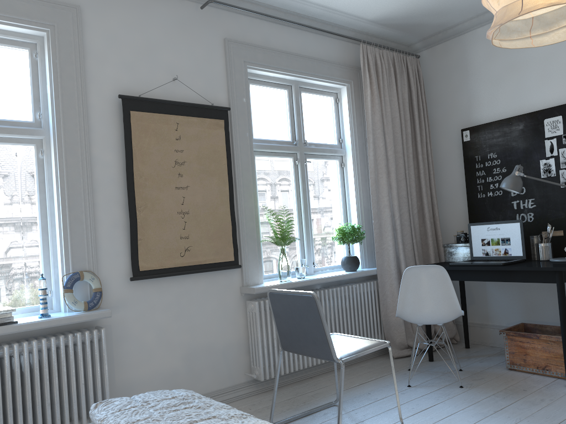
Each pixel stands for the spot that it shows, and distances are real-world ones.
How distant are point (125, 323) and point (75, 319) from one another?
1.29 feet

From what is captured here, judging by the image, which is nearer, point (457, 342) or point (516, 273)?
point (516, 273)

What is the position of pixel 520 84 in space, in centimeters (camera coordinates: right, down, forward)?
(192, -111, 397)

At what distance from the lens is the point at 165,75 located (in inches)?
127

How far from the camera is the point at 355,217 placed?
4251 millimetres

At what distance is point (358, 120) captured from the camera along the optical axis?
430 cm

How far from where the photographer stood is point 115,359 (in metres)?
2.89

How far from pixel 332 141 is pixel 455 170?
1178 millimetres

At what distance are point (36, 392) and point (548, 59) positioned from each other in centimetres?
414

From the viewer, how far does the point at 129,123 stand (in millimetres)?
3000

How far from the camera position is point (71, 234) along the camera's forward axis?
9.10ft

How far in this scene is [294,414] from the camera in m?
2.97

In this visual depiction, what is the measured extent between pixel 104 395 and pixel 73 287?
63 centimetres

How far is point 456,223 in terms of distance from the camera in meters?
4.48

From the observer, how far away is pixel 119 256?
9.67 ft

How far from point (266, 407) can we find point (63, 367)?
1257 mm

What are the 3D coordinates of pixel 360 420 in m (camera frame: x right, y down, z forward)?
(0.44, 1.14, 2.80)

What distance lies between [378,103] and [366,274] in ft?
4.71

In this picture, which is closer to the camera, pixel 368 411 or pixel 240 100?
pixel 368 411

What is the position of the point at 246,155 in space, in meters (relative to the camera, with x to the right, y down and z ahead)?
(-0.27, -0.47, 3.54)

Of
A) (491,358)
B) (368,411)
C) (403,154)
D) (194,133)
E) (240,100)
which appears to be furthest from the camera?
(403,154)

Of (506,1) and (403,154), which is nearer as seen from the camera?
(506,1)

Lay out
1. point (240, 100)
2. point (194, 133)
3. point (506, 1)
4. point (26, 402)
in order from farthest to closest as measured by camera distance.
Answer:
point (240, 100)
point (194, 133)
point (26, 402)
point (506, 1)
